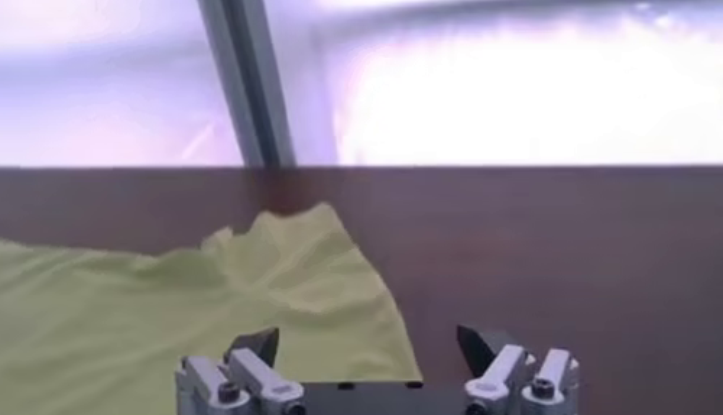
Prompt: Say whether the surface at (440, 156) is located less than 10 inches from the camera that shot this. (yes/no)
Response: No.

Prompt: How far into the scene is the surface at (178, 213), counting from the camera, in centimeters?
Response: Roughly 55.9 centimeters.

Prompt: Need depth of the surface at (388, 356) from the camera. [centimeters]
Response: Roughly 36.3 centimeters.

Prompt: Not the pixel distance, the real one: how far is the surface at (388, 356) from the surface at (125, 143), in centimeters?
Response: Roughly 53.9 centimeters.

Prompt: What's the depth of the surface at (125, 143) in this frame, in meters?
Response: Roughly 0.695 meters.

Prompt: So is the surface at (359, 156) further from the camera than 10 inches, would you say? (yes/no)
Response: Yes.

